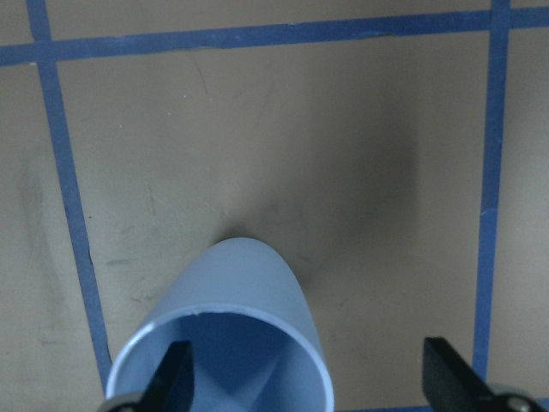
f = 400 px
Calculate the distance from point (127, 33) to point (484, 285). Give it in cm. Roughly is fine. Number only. 25
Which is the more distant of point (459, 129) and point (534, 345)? point (534, 345)
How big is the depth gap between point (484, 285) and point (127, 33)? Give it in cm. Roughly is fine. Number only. 4
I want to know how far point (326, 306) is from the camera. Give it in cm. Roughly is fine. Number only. 24
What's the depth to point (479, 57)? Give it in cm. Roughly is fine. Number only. 21
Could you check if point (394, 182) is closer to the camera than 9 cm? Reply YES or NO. NO
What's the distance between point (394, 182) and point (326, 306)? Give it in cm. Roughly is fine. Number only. 9
